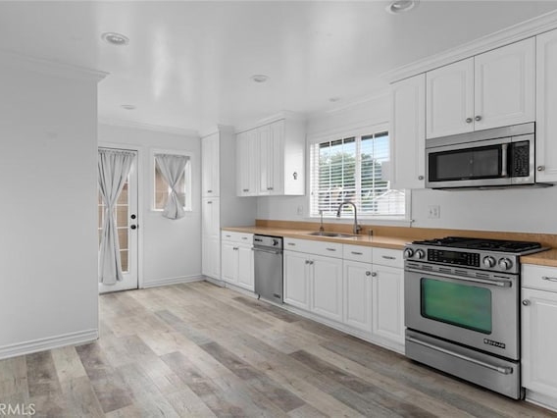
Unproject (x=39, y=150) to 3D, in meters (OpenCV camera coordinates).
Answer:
(-2.01, -0.49, 3.18)

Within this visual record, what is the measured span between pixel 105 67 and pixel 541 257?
3.59 m

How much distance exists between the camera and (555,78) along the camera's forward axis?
253 centimetres

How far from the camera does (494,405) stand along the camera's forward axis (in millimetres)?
2393

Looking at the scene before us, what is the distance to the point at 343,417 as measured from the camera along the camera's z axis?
225cm

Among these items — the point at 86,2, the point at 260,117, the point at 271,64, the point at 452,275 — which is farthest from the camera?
the point at 260,117

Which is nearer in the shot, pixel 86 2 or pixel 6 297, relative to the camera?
pixel 86 2

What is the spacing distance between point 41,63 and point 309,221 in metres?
3.38

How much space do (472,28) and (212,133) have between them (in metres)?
3.98

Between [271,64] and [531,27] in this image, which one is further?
[271,64]

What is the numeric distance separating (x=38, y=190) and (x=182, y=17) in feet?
6.25

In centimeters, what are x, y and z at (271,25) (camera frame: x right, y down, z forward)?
(-5, -125, 260)

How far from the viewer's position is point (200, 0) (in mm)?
2278

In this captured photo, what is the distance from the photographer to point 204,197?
6.10 meters

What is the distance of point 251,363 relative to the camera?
2.99 metres

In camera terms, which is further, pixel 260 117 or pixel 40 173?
pixel 260 117

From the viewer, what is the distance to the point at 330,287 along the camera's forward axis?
3.79 metres

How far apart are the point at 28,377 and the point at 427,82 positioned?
3825mm

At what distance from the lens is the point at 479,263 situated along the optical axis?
2.59 meters

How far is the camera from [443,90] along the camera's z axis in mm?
3114

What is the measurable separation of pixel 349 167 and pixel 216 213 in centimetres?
223

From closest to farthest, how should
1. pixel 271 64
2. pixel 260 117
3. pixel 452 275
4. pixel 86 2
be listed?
pixel 86 2 < pixel 452 275 < pixel 271 64 < pixel 260 117

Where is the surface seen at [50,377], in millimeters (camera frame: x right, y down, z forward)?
(-1644, 1212, 2726)
